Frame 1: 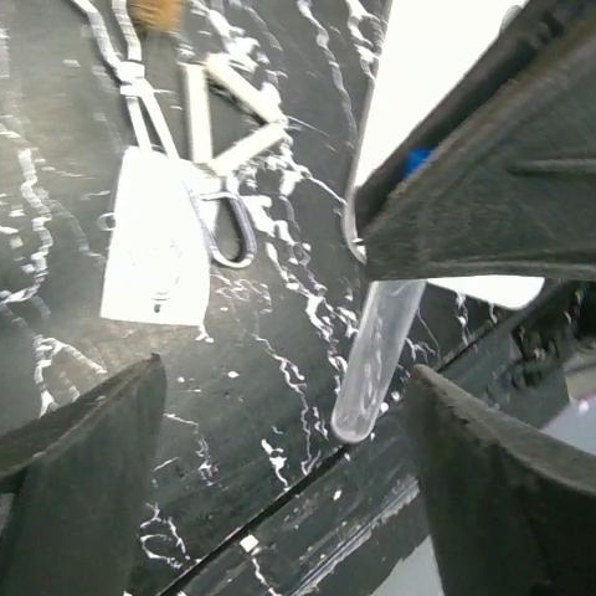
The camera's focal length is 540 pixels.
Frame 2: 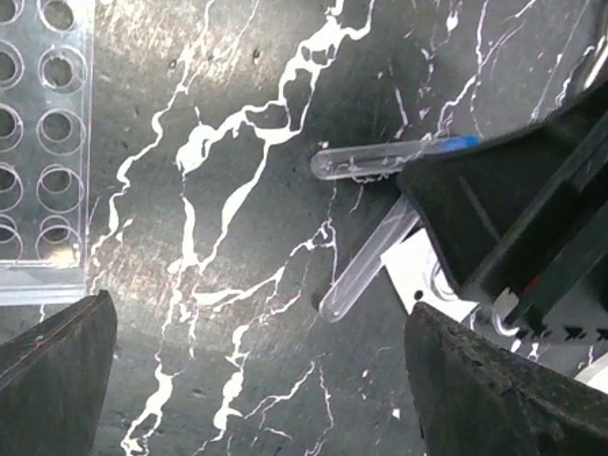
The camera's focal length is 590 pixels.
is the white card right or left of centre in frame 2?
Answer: Right.
